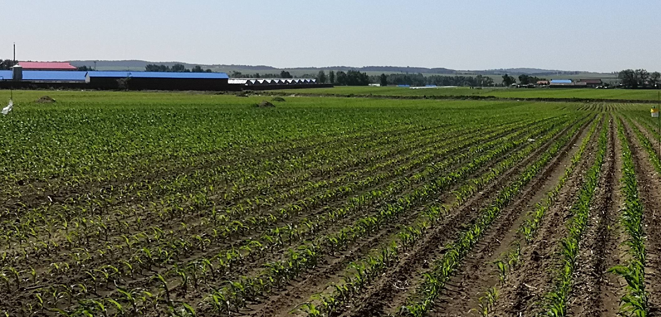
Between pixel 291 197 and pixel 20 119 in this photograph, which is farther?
pixel 20 119

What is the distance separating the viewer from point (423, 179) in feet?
66.6

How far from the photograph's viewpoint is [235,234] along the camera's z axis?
13.3m

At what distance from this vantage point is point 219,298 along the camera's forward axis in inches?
354

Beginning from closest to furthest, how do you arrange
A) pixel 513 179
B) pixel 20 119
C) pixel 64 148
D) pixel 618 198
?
pixel 618 198 < pixel 513 179 < pixel 64 148 < pixel 20 119

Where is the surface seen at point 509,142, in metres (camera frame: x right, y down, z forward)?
(8.44, -0.69, 32.45)

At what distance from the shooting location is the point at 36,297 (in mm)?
9762

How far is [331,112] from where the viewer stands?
59.9 meters

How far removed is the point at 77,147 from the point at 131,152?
7.94 feet

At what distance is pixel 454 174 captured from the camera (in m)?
21.0

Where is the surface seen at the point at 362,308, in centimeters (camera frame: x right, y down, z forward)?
(43, 182, 886)

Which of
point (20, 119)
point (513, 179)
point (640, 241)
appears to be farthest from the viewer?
point (20, 119)

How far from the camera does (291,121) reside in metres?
46.9

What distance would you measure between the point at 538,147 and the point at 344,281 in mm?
23148

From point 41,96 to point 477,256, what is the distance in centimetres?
8365

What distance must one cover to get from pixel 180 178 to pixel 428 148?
12226mm

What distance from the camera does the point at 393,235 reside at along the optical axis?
520 inches

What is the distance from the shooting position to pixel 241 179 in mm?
20215

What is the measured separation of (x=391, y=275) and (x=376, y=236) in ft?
9.06

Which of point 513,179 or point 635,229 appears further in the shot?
point 513,179

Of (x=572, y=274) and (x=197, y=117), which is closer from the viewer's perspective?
(x=572, y=274)

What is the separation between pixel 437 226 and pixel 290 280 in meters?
4.46

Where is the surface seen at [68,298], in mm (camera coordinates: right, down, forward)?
(-3103, 1698, 9656)
